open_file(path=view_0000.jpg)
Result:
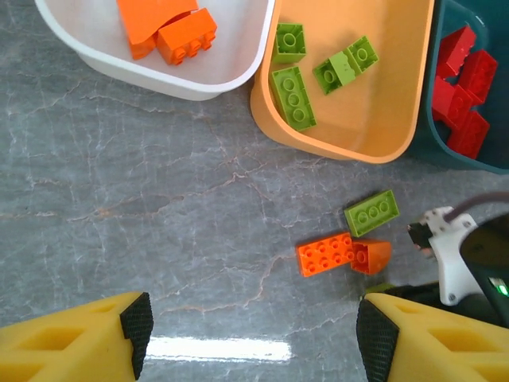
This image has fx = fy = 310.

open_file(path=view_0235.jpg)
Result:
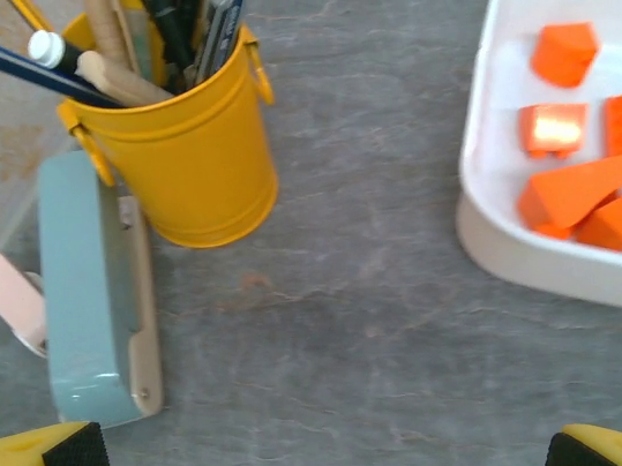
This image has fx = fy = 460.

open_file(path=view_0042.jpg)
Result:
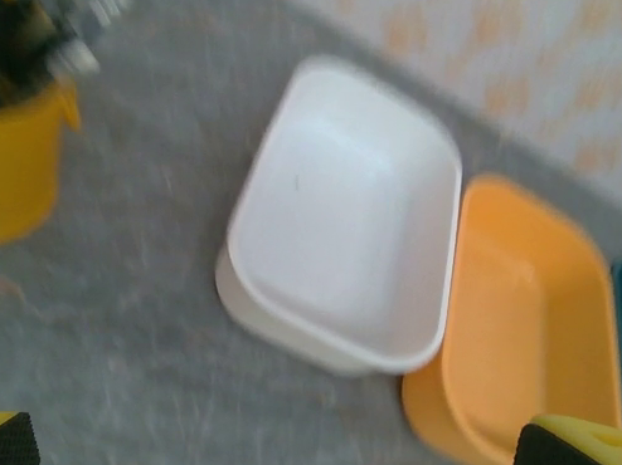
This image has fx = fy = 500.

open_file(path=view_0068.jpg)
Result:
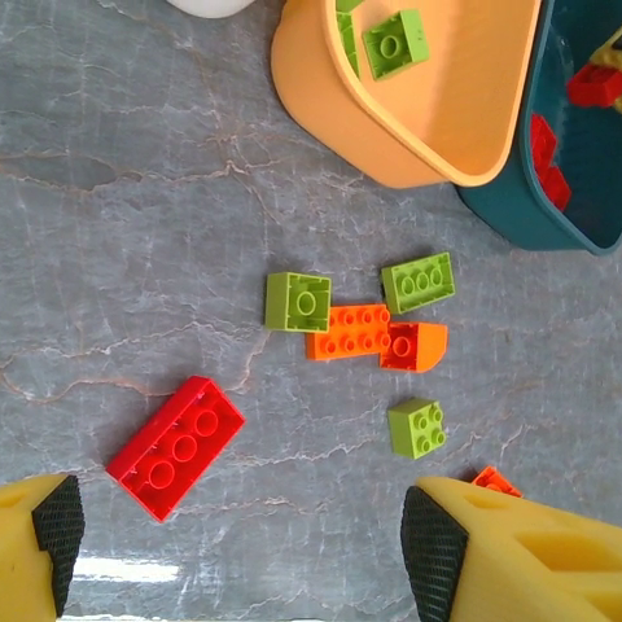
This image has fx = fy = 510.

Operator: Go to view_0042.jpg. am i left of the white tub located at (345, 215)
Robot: Yes.
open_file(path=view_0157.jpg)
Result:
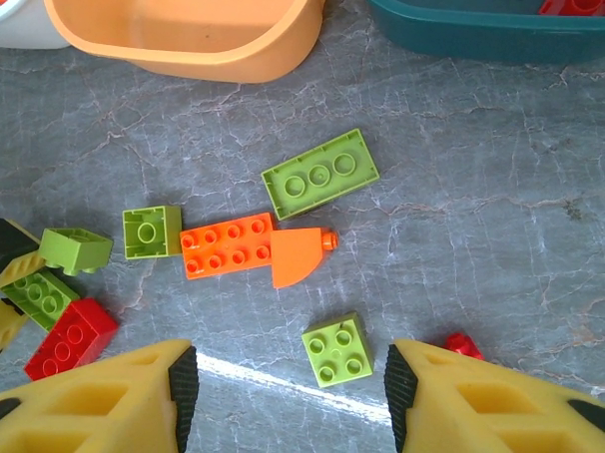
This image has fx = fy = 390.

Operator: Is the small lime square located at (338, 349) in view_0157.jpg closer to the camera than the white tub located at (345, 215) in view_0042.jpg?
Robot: Yes.
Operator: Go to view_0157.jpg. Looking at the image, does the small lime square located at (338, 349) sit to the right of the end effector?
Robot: Yes.
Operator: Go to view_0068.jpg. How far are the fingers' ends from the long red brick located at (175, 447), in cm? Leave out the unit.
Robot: 15.6
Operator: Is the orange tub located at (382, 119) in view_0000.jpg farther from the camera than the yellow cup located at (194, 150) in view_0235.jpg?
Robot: Yes.
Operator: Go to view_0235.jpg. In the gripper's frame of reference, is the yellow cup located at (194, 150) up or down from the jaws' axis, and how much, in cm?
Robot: up 3.1
